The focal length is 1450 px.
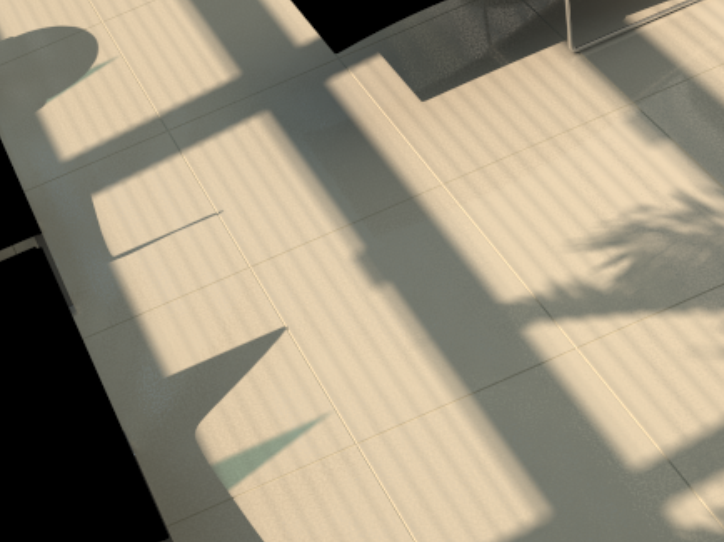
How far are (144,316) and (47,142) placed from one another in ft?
4.78

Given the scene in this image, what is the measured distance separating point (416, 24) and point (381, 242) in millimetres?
1506

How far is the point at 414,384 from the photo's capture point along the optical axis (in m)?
5.12

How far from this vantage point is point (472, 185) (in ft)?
19.5

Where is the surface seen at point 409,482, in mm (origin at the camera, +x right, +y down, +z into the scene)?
(160, 679, 4761)

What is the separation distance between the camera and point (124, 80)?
23.3 feet

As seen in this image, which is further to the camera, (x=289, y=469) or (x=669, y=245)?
(x=669, y=245)

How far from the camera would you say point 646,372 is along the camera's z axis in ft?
16.2

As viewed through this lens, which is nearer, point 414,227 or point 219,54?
point 414,227

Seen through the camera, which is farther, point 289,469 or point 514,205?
point 514,205

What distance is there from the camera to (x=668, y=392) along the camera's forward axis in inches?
191

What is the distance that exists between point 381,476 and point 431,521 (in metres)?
0.28

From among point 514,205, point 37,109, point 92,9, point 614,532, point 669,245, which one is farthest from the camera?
point 92,9

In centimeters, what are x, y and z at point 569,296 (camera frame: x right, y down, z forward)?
(73, 10, 532)

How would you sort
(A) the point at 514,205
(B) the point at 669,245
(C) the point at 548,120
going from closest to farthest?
1. (B) the point at 669,245
2. (A) the point at 514,205
3. (C) the point at 548,120

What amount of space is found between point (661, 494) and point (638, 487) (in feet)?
0.25

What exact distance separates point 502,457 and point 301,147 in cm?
208

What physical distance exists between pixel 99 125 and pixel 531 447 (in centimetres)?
296

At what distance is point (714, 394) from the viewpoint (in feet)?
15.8

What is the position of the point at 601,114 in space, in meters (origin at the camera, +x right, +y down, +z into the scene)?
(0.93, -0.58, 6.12)

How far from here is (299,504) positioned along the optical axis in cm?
478

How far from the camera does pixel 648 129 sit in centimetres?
598

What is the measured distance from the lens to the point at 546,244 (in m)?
5.56
